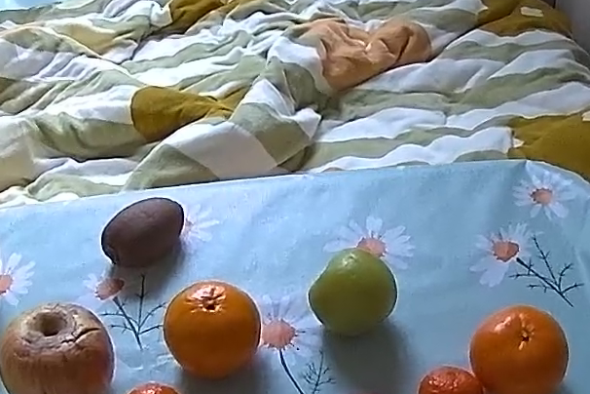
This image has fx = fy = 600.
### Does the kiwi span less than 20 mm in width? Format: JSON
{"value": false}

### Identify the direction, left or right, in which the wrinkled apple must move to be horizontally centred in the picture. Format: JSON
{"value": "right"}

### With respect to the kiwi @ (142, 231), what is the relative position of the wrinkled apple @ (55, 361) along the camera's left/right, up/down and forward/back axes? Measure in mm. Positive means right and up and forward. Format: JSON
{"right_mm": -20, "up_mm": -79, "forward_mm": -109}

